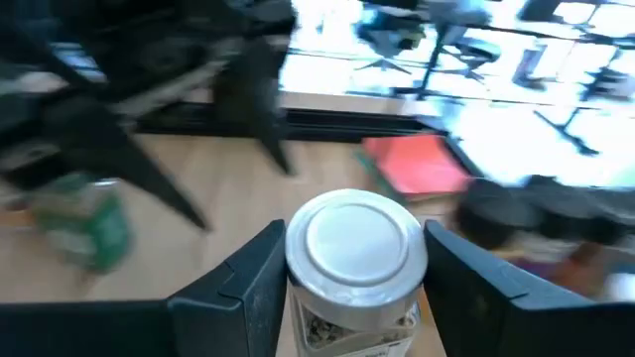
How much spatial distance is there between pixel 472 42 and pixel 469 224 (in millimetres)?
3172

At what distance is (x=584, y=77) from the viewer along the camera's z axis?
9.943 feet

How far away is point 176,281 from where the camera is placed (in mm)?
292

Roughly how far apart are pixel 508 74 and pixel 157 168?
140.14 inches

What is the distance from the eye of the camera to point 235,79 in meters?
0.19

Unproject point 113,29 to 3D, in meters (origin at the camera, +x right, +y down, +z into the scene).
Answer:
(-0.106, -0.076, 0.162)

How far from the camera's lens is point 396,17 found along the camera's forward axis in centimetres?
247.4

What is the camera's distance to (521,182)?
21.2 centimetres

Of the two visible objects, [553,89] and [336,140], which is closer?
[336,140]

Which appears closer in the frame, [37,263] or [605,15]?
[37,263]

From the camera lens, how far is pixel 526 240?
0.21m

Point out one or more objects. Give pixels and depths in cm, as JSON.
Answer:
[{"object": "white-lidded spice jar", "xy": [354, 273], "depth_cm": 9.1}]

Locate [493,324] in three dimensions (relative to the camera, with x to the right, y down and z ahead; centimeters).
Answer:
(3.4, 2.9, 6.3)

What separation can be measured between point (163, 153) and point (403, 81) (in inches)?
104.30

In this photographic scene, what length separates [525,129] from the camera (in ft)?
8.44

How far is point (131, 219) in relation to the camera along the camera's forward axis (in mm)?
341

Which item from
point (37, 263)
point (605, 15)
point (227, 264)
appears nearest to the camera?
point (227, 264)

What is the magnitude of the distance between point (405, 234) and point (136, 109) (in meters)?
0.16
